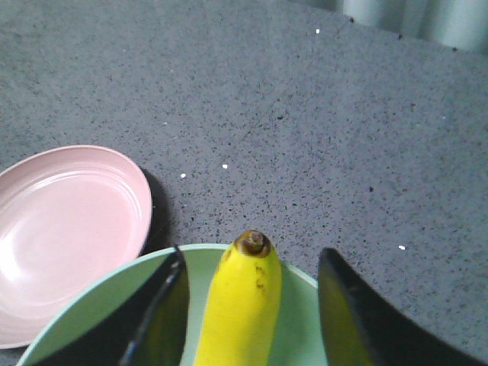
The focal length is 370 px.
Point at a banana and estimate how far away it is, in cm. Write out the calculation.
Position in the image: (245, 293)
Edge pixels: (208, 295), (278, 309)
Apparent size = sqrt((278 - 208)^2 + (309 - 295)^2) = 71 px
Physical size ≈ 3.6 cm
Distance from the camera = focal length * physical size / apparent size = 370 * 3.6 / 71 = 18.8 cm
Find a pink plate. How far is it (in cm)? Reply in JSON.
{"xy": [77, 205], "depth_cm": 36.6}
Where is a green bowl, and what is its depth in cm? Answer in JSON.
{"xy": [297, 346], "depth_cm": 21.7}
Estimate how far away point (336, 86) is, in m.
0.43
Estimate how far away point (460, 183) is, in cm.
33.3
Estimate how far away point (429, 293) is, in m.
0.28
